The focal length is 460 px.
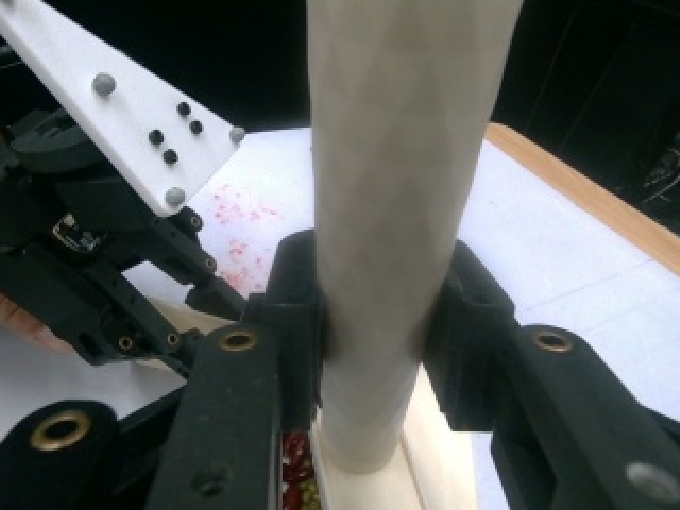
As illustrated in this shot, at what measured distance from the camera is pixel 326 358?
0.310 feet

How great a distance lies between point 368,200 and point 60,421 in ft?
0.16

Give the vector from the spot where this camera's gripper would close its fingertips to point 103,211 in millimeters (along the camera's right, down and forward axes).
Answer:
(-85, -21, 39)

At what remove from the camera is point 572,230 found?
15.49 inches

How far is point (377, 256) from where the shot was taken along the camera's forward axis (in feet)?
0.24

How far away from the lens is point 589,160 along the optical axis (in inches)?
53.61

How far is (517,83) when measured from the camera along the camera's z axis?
129.7cm

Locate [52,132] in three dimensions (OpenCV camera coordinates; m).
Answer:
(-0.094, -0.040, 0.148)

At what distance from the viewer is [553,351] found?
68 millimetres

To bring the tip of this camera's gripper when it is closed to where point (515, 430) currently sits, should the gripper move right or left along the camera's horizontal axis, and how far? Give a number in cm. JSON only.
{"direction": "right", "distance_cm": 2.1}

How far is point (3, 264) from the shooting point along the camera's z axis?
0.15m

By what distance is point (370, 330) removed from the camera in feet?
0.27

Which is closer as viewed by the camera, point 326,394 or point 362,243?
point 362,243

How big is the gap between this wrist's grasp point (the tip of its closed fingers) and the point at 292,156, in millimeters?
325

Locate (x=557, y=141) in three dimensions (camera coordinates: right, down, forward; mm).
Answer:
(635, -332, 1356)

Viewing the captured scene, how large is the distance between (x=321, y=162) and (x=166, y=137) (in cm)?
9.2

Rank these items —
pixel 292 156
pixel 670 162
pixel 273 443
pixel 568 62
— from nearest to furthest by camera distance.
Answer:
1. pixel 273 443
2. pixel 292 156
3. pixel 568 62
4. pixel 670 162

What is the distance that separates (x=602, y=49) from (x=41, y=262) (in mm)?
1374

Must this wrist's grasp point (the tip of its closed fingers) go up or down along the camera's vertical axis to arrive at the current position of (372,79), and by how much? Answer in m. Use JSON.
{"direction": "up", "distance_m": 0.028}

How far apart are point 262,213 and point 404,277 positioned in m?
0.28

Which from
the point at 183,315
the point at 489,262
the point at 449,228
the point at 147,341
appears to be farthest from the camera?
the point at 489,262

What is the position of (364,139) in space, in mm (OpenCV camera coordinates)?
(3, -15, 61)

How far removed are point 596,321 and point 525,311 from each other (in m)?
0.05

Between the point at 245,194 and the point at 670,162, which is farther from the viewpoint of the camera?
the point at 670,162

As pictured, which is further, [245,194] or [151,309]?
[245,194]

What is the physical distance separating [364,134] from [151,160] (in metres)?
0.10

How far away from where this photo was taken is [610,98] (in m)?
1.24
